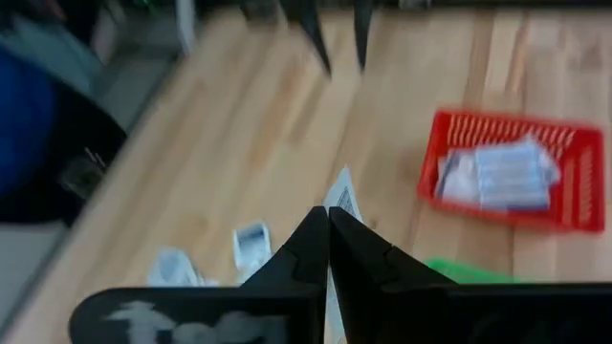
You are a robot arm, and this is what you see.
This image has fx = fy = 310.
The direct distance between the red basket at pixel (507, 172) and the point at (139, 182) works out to 502 millimeters.
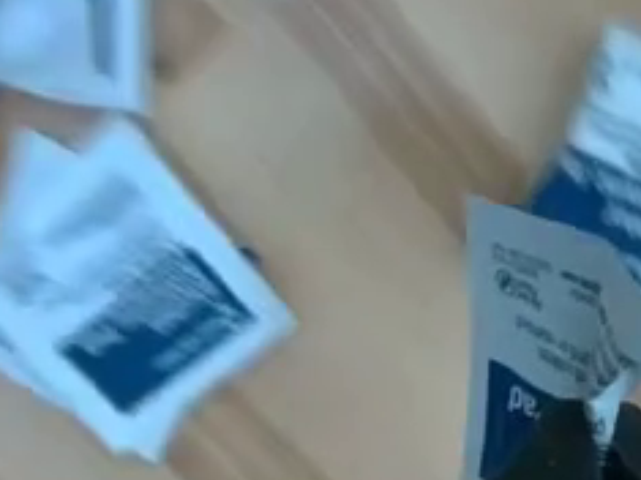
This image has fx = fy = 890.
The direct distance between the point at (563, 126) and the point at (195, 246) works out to 75 millimeters.
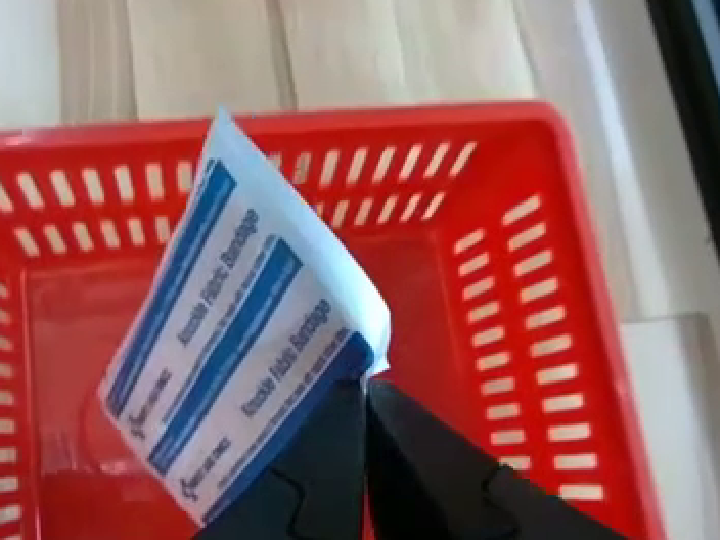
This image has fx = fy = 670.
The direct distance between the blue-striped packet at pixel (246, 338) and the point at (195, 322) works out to 16 millimeters.
